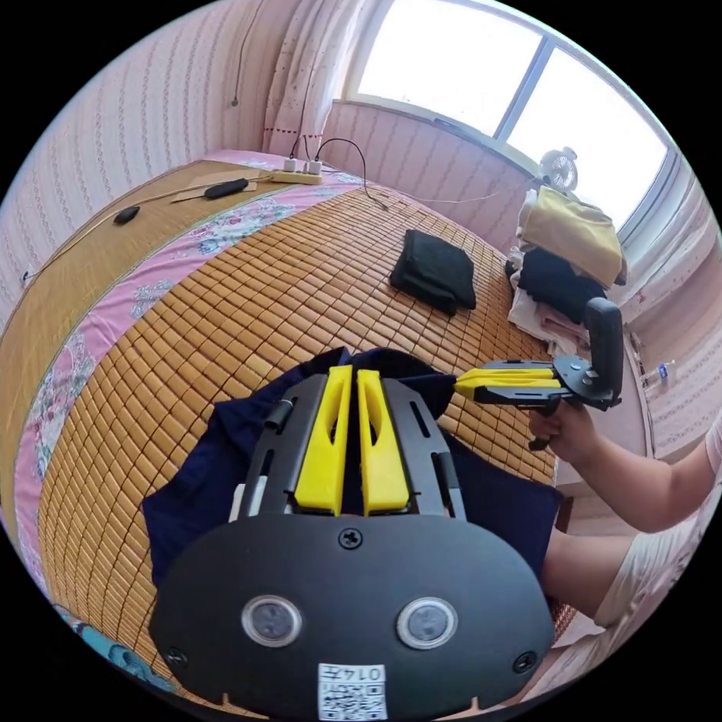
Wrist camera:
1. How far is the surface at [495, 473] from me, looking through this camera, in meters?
0.368 meters or so.
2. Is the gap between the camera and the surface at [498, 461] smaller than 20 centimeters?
nope
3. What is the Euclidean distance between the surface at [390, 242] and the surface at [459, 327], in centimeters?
Estimated: 37.7 centimeters.
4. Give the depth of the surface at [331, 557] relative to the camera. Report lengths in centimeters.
Estimated at 4.0 centimeters.
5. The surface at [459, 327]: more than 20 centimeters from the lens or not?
yep
